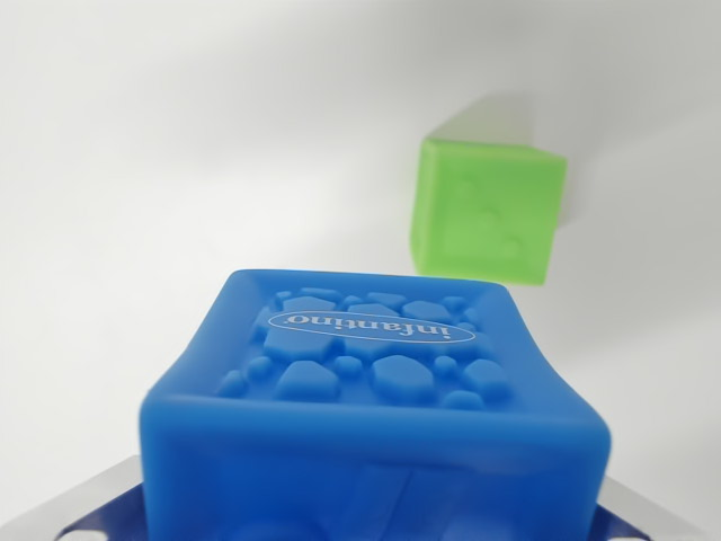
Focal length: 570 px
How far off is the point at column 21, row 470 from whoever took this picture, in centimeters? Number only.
33.2

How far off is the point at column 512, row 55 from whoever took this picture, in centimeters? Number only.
26.4

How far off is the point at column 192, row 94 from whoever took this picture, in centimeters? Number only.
27.0

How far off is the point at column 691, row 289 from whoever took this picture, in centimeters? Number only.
29.7

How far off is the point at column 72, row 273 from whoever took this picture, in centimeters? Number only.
29.6

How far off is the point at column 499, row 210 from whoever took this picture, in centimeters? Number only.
23.4

